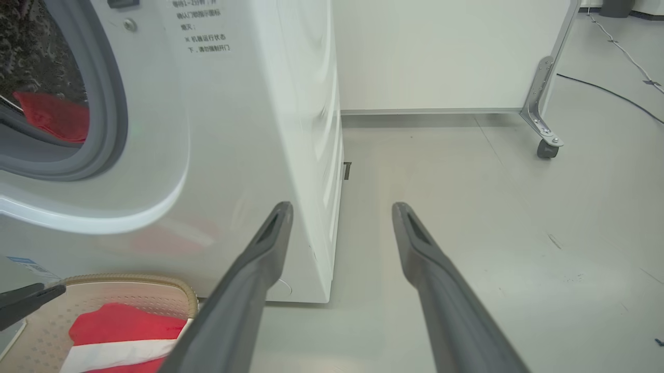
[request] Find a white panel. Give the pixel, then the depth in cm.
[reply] 441,52, 66.7 cm
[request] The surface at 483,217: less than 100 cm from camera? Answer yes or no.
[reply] Yes
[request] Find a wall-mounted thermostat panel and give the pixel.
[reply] No wall-mounted thermostat panel in view, so I can't say.
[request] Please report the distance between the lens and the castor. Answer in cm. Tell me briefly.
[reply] Seen from the camera, the castor lies at a depth of 65.5 cm.
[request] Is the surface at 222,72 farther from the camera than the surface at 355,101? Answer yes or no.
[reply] No
